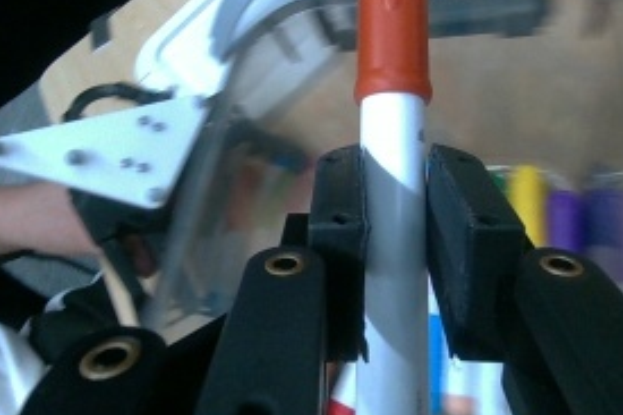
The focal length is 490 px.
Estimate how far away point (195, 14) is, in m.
0.454
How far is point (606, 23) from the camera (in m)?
0.178
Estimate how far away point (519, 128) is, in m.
0.292
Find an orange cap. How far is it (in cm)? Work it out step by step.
Location: (390, 26)
Edges: (359, 6), (427, 6)
Apparent span = 427 − 359 = 68 px
True span ≈ 1.7 cm
Distance from the camera = focal length × true span / apparent span = 490 × 1.7 / 68 = 12.2 cm
